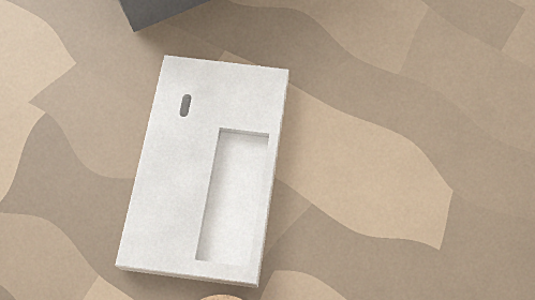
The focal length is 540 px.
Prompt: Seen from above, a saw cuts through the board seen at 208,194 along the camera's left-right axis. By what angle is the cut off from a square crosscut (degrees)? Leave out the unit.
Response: 12

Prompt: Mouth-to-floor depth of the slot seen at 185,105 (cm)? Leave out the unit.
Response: 1.0

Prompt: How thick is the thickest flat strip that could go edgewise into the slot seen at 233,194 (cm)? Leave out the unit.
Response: 2.8

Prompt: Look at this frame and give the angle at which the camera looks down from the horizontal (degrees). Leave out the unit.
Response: 67

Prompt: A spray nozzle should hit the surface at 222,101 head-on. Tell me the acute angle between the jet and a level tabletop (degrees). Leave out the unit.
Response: 90

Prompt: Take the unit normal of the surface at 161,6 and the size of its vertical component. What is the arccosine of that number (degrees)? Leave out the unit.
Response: 90

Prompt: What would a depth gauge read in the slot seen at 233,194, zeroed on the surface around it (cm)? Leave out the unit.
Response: 0.6

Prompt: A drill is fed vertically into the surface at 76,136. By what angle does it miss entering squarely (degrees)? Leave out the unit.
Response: 0

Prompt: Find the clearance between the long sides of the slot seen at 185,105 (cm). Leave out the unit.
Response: 0.5

